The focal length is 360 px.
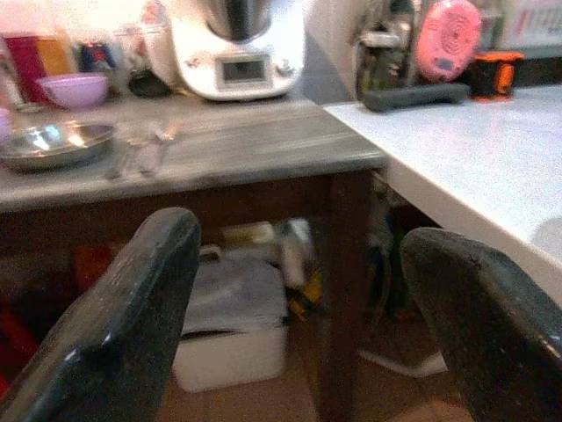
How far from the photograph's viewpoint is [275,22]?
81.4 cm

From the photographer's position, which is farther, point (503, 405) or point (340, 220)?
point (340, 220)

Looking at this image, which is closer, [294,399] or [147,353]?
[147,353]

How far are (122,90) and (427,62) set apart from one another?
0.784 meters

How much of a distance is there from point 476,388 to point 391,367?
0.959 meters

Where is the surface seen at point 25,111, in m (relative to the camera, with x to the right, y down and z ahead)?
(-0.622, -0.237, 0.849)

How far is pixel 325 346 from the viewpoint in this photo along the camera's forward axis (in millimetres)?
685

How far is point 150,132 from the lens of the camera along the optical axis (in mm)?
593

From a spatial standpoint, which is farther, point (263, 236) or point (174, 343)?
point (263, 236)

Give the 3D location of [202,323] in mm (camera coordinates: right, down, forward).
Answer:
(-198, 272, 854)

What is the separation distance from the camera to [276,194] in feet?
1.548

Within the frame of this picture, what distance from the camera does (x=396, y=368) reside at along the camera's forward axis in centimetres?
90.4

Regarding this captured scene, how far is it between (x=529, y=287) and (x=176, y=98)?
94.2 cm

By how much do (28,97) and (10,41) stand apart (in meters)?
0.126

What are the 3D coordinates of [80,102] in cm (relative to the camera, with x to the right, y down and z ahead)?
(-47.6, -25.0, 82.3)

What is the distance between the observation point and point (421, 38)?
716mm

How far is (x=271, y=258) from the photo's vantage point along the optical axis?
40.75 inches

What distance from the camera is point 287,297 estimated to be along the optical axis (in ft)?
3.421

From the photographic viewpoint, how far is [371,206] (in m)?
0.515

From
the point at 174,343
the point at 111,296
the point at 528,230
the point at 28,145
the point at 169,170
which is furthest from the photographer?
the point at 28,145

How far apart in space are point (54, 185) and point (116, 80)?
64.6 cm

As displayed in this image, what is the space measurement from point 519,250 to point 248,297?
718 millimetres

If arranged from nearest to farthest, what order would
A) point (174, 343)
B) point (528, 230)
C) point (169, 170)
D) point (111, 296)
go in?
point (111, 296)
point (174, 343)
point (528, 230)
point (169, 170)
